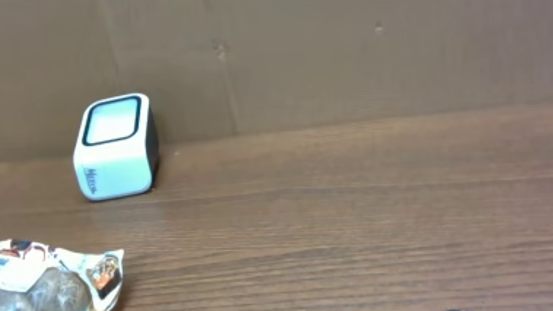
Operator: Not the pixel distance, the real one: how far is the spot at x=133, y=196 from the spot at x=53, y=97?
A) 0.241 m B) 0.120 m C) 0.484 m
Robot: A) 0.241 m
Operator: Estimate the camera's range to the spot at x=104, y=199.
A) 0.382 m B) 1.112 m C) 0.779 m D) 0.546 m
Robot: D) 0.546 m
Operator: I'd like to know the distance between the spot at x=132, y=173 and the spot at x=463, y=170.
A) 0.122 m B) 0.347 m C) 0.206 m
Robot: B) 0.347 m
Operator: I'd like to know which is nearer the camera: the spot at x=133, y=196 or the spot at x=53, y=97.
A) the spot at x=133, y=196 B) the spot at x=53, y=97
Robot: A) the spot at x=133, y=196
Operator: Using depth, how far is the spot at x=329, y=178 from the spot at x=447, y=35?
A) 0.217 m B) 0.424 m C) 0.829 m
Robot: A) 0.217 m
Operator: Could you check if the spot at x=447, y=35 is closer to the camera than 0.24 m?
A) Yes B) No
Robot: B) No
